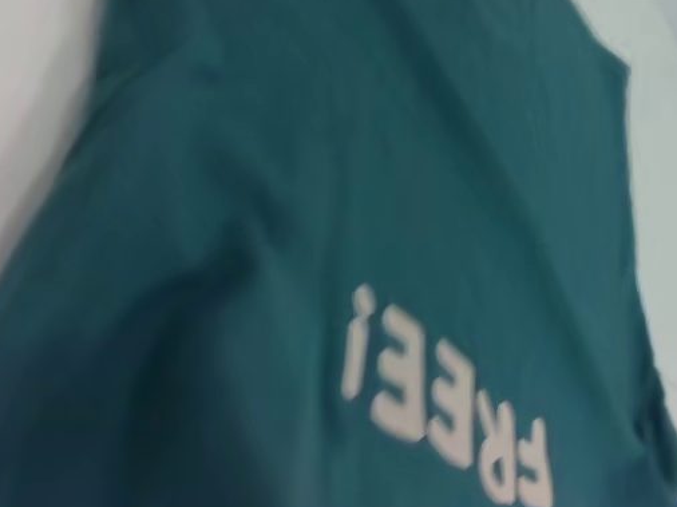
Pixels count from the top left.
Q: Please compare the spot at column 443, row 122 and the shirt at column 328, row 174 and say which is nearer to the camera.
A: The shirt at column 328, row 174
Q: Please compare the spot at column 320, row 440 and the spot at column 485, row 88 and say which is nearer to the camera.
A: The spot at column 320, row 440
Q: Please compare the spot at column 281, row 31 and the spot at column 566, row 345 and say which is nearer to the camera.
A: The spot at column 281, row 31
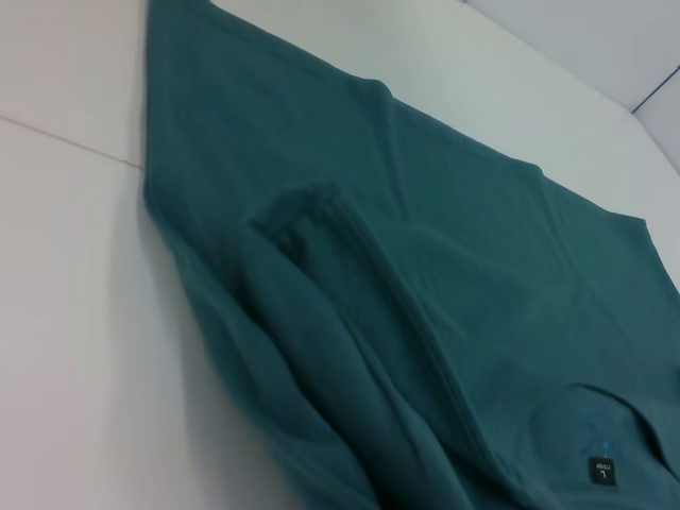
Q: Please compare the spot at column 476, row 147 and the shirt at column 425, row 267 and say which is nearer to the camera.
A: The shirt at column 425, row 267
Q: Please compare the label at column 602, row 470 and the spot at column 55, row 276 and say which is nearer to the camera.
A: The spot at column 55, row 276
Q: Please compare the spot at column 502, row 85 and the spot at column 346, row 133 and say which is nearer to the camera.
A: The spot at column 346, row 133
